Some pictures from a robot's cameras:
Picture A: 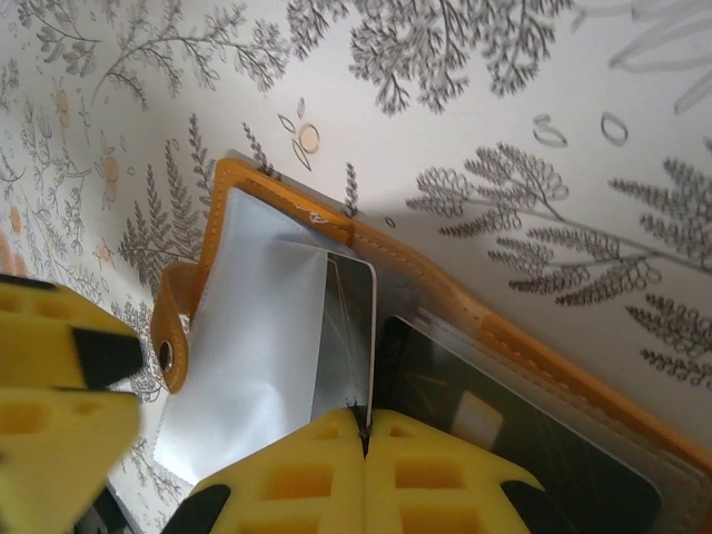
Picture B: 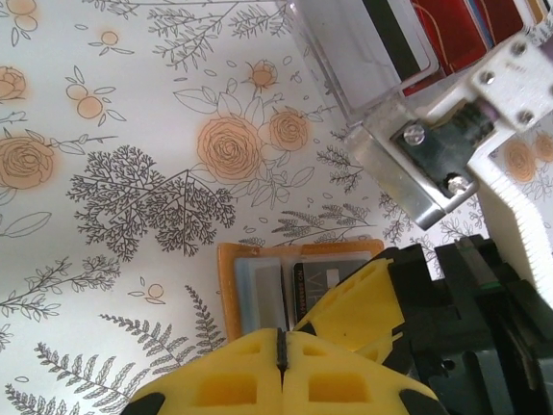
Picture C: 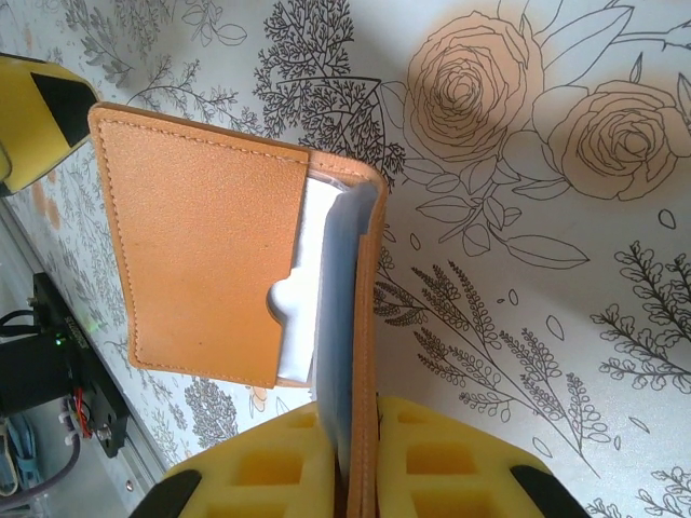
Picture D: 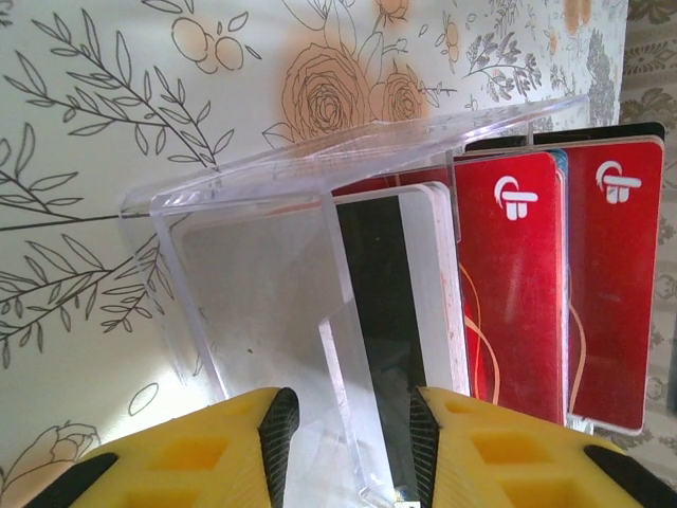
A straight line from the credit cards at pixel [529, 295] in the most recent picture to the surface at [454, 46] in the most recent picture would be 13.4 cm long.
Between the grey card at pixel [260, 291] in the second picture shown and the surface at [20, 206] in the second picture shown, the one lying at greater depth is the grey card at pixel [260, 291] in the second picture shown.
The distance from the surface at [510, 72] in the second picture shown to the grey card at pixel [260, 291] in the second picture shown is 15.8 cm.
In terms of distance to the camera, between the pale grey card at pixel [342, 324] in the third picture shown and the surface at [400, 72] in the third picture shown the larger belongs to the surface at [400, 72] in the third picture shown.
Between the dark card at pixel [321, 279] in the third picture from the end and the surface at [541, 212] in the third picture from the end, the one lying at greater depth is the surface at [541, 212] in the third picture from the end.
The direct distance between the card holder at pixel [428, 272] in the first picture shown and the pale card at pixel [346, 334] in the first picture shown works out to 2.3 cm.
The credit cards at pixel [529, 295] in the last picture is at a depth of 10.2 cm.
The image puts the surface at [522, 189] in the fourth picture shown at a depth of 9.2 cm.
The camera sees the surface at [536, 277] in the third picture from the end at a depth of 10.3 cm.
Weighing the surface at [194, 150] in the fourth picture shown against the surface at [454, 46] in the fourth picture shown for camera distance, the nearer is the surface at [194, 150] in the fourth picture shown.
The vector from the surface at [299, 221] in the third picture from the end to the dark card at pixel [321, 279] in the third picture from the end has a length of 3.8 cm.
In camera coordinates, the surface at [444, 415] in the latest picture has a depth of 7.4 cm.
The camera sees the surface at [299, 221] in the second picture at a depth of 23.3 cm.
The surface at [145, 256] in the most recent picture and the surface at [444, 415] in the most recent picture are 7.2 cm apart.
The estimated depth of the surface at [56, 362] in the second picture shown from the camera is 17.2 cm.
